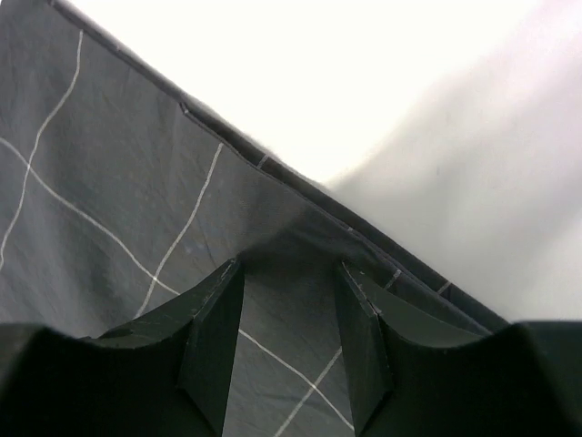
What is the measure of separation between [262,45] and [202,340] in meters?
0.117

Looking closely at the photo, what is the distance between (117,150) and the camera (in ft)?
0.580

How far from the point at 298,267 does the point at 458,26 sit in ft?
0.360

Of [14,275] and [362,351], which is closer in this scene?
[362,351]

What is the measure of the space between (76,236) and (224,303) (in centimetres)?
12.0

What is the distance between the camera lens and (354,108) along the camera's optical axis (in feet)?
0.458

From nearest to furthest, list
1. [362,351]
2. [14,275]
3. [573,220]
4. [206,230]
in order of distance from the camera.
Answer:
[362,351]
[573,220]
[206,230]
[14,275]

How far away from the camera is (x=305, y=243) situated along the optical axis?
152 millimetres

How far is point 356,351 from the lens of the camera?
102mm

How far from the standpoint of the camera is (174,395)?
6.9cm

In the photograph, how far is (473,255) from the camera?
134mm

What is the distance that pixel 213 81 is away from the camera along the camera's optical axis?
0.506 ft

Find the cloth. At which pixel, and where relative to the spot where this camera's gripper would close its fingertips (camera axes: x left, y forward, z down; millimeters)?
[110, 182], offset (89, 30, -38)

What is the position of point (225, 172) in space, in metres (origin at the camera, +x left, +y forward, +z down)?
(0.027, 0.159, -0.020)

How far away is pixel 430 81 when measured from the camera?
131 mm

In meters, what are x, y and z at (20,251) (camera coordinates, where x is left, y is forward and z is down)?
(0.156, 0.206, 0.020)

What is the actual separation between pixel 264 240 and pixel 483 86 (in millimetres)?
103
